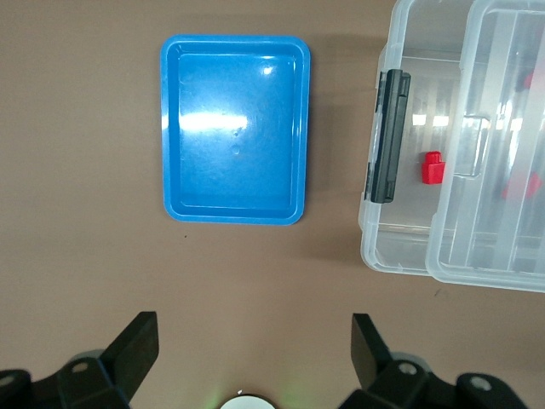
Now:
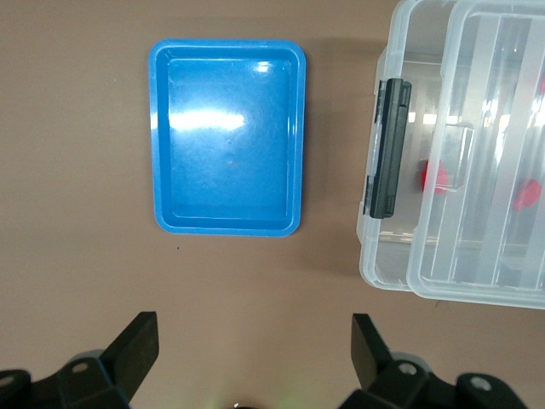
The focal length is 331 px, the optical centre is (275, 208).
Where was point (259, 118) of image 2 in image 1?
[265, 111]
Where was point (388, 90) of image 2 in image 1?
[388, 81]
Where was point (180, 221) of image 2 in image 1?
[187, 209]
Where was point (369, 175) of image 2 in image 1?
[370, 162]
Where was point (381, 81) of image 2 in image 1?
[382, 72]
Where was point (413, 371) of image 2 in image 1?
on the gripper
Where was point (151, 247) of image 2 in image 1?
[159, 235]
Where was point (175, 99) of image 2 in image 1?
[185, 92]
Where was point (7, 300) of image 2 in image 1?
[20, 286]
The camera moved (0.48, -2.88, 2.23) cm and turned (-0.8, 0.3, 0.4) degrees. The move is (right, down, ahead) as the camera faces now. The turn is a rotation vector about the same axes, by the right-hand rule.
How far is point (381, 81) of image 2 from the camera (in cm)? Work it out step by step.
In image 1: (382, 72)
Lens distortion: small
Corrected for the turn = (382, 72) rotated by (0.8, -0.3, -0.4) degrees = (380, 66)
Parallax in y = 66 - 81 = -15 px
Pixels from centre = 66 - 208 = -142 px
Depth = (focal length * move down - pixels from centre * move ahead) / parallax = (331 * (-2.88) - (-142) * 2.23) / (-15) = (-953.28 - (-316.66)) / (-15) = -636.62 / (-15) = 42.4 cm
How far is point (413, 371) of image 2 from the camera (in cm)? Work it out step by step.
In image 1: it moves with the camera, so can't triangulate
Depth by eye ≈ 10.2 cm
